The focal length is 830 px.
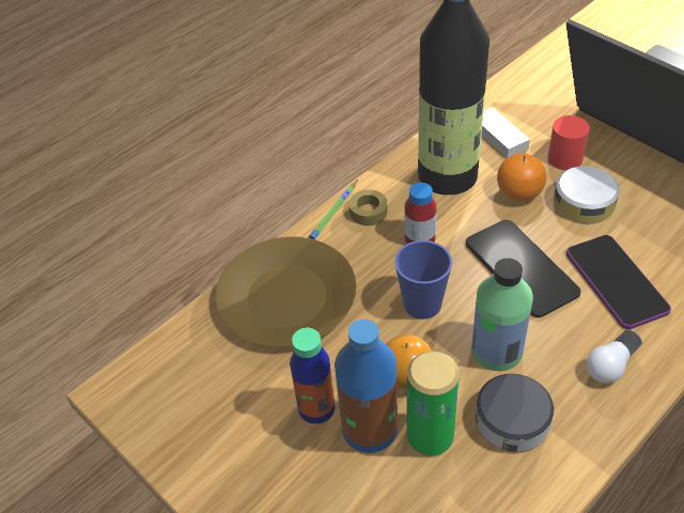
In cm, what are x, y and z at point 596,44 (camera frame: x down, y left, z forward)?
(-28.6, -34.4, 112.0)

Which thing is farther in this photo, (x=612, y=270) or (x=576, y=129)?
(x=576, y=129)

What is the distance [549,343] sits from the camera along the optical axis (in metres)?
1.016

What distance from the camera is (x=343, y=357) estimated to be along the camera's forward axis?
840 millimetres

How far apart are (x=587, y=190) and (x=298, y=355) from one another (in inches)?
19.81

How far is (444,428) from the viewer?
2.890ft

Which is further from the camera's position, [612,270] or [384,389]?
[612,270]

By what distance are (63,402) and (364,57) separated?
1.426 m

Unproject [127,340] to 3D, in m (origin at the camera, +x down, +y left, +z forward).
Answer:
(0.197, 0.503, 1.949)

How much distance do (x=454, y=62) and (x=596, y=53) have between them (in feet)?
0.794

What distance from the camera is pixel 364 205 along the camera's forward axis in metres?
1.193

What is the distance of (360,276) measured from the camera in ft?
3.626

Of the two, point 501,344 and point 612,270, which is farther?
point 612,270

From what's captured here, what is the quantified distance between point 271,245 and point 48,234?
49.88 inches

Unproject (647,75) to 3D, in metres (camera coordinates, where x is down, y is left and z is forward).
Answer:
(-0.239, -0.403, 1.095)

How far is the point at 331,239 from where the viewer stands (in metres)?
1.152

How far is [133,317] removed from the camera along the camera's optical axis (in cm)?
199.3

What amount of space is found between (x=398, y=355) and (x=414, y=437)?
0.313ft

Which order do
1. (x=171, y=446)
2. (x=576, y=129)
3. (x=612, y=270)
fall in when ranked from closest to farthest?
(x=171, y=446) → (x=612, y=270) → (x=576, y=129)

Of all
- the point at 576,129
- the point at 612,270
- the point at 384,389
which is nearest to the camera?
the point at 384,389

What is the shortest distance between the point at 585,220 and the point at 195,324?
0.545 metres

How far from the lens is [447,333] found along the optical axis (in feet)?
3.395

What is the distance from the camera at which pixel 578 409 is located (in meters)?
0.954
